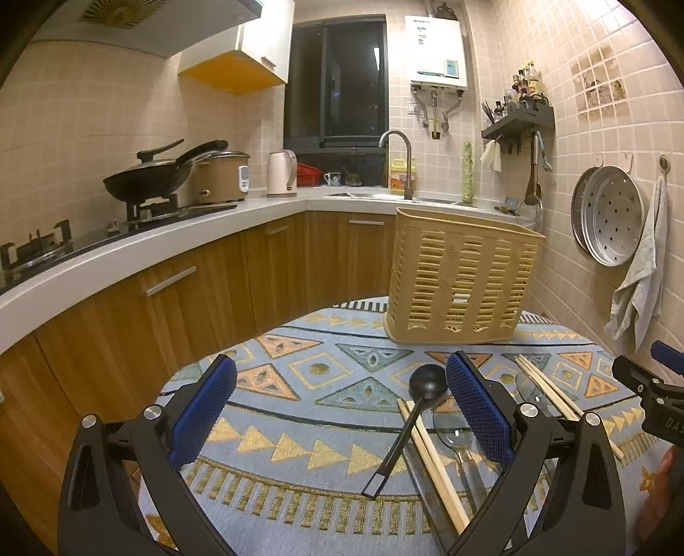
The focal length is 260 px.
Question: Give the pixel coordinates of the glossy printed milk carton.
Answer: No glossy printed milk carton in this image.

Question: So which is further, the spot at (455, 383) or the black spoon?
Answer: The black spoon.

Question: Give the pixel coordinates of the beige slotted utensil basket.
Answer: (462, 282)

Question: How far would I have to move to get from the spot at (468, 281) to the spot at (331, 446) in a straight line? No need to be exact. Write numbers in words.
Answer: Twenty-two centimetres.

